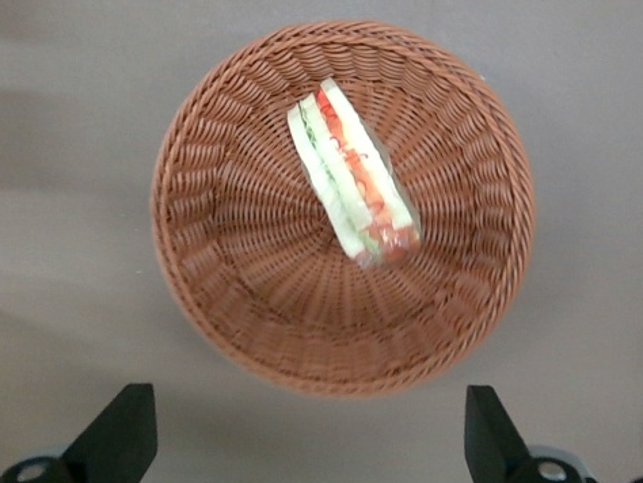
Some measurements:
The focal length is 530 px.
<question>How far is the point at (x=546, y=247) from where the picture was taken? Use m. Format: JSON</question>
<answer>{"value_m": 0.445}</answer>
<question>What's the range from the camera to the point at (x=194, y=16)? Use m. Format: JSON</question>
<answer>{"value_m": 0.430}</answer>
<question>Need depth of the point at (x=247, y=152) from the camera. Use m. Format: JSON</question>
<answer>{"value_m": 0.438}</answer>
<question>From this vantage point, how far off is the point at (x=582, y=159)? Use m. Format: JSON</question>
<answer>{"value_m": 0.426}</answer>
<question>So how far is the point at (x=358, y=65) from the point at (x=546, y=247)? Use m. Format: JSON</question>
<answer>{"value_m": 0.222}</answer>
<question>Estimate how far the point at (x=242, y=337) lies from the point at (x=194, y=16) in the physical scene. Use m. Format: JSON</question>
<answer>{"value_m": 0.266}</answer>
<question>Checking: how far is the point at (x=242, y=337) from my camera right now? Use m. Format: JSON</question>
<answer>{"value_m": 0.445}</answer>
